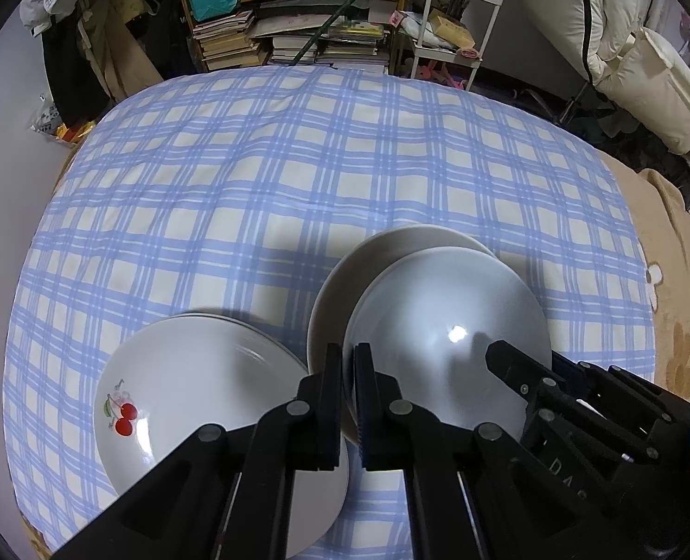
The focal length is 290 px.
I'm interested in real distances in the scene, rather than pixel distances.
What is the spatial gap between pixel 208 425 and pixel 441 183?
252mm

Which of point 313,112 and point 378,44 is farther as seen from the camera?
point 378,44

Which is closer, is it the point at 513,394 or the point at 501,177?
the point at 513,394

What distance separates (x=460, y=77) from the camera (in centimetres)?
92.4

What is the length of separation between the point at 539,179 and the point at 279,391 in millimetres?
329

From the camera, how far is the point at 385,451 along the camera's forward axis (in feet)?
0.219

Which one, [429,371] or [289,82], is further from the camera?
[289,82]

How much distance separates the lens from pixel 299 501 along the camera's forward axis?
148mm

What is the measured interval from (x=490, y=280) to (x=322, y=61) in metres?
1.009

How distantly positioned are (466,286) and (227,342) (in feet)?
0.486

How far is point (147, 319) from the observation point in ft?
0.647

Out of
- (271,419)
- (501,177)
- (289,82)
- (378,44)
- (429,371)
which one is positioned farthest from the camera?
(378,44)

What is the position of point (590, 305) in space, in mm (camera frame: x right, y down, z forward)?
(245, 26, 207)

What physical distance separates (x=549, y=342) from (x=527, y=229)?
5.90 inches

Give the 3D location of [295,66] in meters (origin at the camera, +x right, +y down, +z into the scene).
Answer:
(-0.072, -0.305, 0.322)

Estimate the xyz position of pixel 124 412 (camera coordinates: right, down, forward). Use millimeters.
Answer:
(-168, 101, 151)

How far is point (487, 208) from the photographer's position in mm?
237

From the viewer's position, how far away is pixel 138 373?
158 mm

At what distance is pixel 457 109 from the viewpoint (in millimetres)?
283

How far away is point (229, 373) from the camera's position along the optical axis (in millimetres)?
174

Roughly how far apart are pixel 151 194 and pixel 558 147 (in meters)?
0.498

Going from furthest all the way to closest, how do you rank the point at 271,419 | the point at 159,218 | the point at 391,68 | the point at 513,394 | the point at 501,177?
the point at 391,68, the point at 501,177, the point at 159,218, the point at 513,394, the point at 271,419

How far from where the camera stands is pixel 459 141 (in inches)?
10.36
